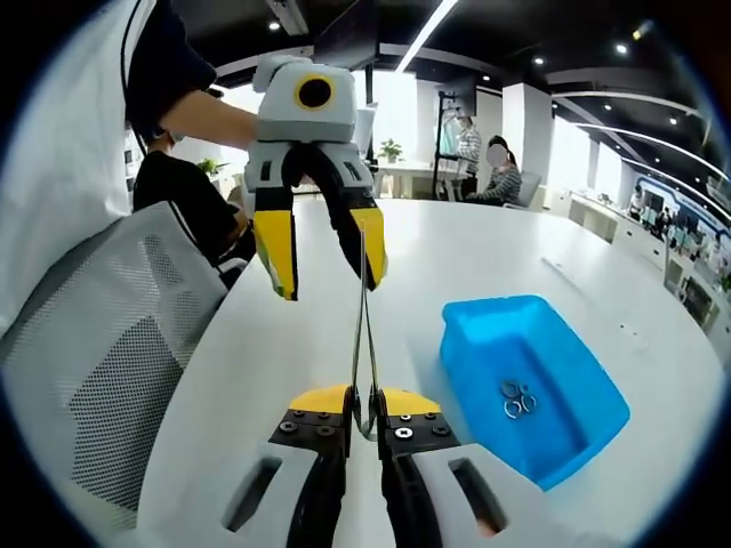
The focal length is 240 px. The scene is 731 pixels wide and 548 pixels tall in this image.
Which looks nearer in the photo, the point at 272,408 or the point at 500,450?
the point at 500,450

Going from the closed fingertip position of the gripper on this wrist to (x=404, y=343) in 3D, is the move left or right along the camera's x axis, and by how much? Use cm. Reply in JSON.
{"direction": "right", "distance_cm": 3.3}

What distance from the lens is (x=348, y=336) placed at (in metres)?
0.239

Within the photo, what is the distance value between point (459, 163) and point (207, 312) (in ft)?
7.771

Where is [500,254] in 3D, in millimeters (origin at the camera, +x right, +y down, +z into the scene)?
(262, -49, 420)

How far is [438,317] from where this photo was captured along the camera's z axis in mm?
263

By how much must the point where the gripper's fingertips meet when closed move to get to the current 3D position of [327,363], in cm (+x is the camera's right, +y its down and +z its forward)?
(-4.0, 1.5, 8.2)

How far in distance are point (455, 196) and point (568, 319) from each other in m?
2.235

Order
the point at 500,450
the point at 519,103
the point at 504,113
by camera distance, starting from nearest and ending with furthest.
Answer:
the point at 500,450
the point at 519,103
the point at 504,113

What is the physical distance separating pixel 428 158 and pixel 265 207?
4496 mm

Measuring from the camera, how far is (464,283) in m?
0.327

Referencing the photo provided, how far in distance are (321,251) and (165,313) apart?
27.5 centimetres

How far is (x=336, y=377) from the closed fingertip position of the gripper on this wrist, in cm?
7.9

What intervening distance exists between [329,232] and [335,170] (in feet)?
1.151

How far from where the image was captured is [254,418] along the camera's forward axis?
0.151m

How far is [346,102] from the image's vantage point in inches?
5.60

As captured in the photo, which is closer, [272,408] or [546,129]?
[272,408]

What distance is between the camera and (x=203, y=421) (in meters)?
0.138

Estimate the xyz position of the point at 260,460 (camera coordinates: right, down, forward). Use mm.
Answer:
(-29, 50, 48)

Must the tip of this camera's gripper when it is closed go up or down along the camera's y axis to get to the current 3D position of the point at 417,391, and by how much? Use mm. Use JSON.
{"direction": "down", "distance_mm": 31}

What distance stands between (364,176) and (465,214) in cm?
60.3

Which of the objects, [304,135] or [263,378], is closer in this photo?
[304,135]

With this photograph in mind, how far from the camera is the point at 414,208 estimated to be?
0.694m

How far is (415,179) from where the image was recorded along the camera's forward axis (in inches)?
108.36

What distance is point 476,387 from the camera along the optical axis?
142 mm

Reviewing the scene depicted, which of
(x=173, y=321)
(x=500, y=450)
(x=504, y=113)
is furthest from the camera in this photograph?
(x=504, y=113)

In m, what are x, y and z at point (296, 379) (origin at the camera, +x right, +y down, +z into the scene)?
(-0.061, 0.087, 0.189)
